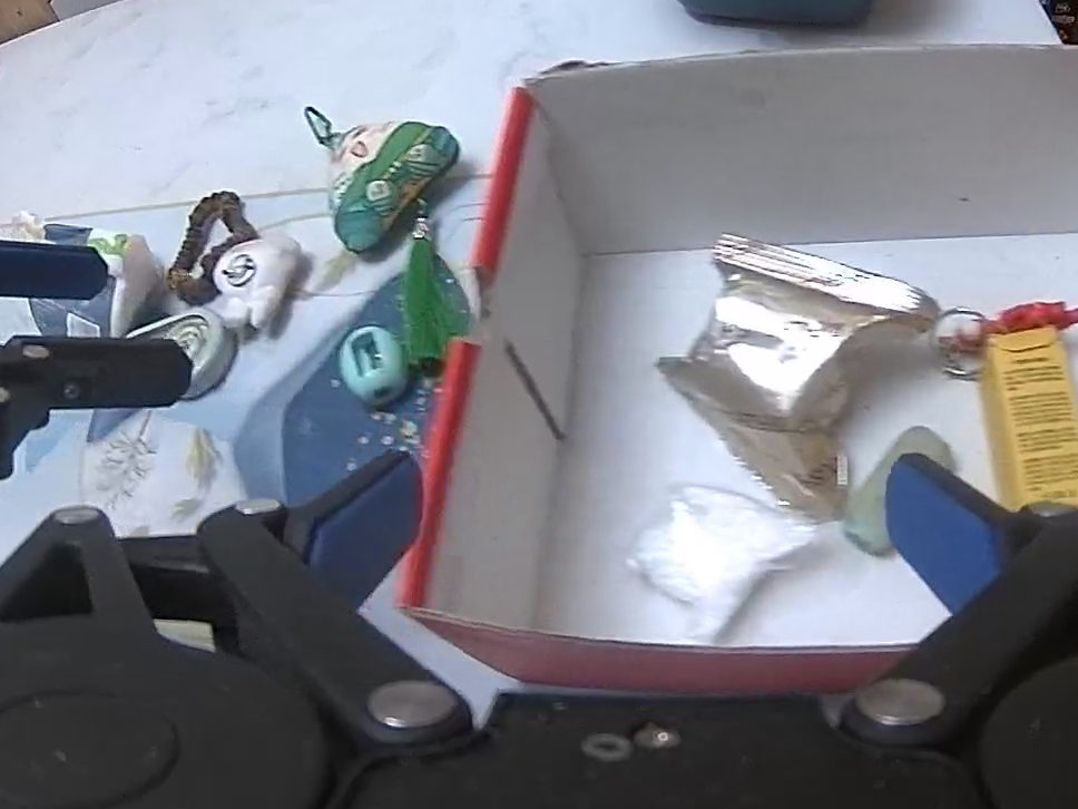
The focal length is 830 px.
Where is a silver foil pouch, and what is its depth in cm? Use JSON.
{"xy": [766, 373], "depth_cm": 28.6}
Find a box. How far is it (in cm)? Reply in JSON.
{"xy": [996, 177], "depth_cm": 32.5}
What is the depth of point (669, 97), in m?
0.307
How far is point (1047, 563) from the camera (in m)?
0.076
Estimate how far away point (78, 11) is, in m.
0.755
